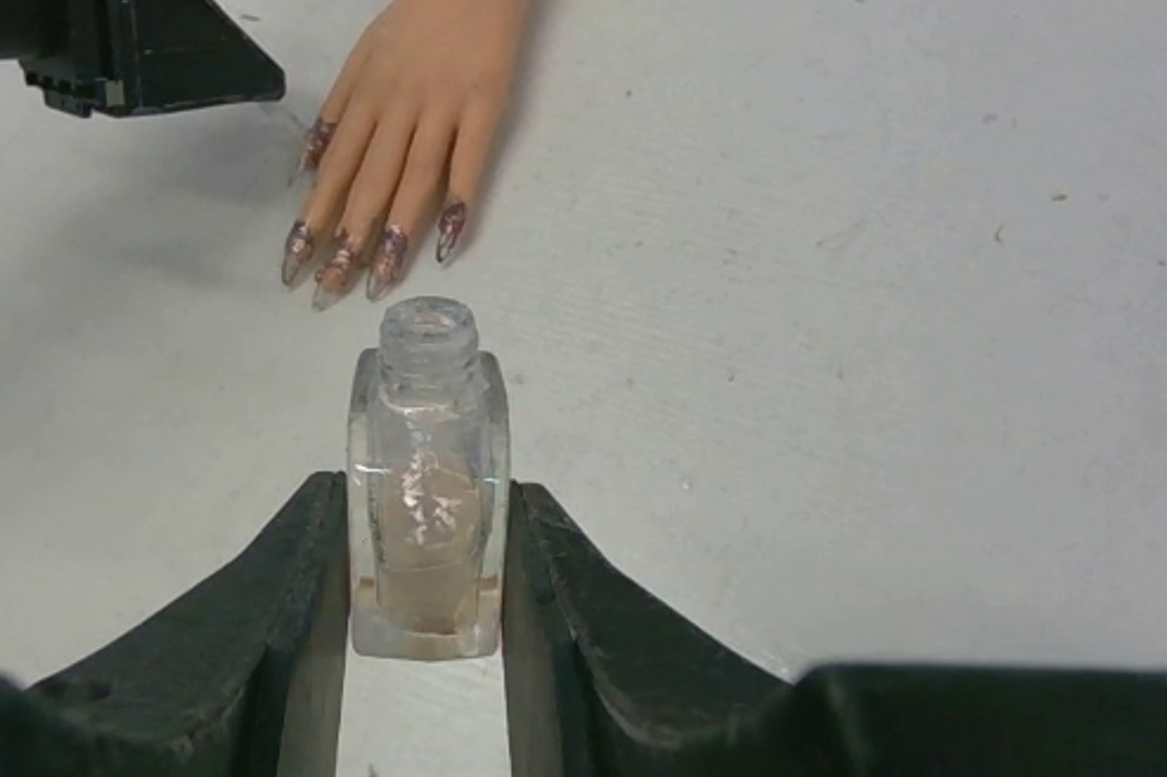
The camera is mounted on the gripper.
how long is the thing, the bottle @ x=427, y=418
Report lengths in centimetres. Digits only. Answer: 4.6
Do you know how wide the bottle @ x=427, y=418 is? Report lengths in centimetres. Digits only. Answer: 2.0
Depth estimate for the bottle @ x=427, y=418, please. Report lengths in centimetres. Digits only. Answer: 12.4
